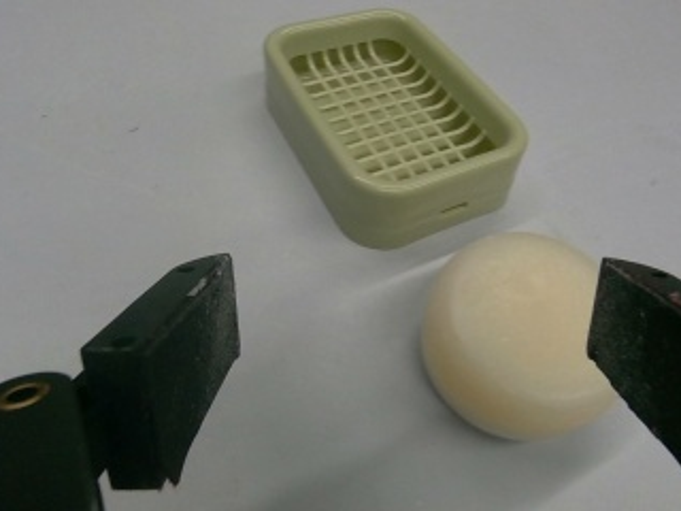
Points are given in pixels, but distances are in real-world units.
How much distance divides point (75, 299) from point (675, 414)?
0.184 metres

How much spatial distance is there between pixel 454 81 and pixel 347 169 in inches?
3.25

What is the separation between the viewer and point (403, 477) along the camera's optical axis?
14.3 cm

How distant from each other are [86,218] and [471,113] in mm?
173

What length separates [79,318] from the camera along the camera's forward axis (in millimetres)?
171

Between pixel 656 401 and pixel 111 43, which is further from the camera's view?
pixel 111 43

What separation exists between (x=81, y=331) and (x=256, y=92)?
145 mm

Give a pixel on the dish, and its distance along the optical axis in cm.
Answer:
[392, 120], 21.4 cm

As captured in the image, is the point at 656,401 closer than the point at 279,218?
Yes

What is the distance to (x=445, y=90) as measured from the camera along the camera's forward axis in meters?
0.222

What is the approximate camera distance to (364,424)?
15.2cm

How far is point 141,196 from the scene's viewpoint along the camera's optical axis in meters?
0.203

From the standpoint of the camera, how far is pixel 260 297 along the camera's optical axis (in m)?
0.178

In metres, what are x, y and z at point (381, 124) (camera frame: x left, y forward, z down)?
(-0.020, 0.213, -0.061)

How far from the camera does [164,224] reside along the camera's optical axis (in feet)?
0.642

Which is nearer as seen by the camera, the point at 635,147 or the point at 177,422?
the point at 177,422

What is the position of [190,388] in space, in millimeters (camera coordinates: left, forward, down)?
(23, 74, 21)

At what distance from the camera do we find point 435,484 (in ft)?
0.467
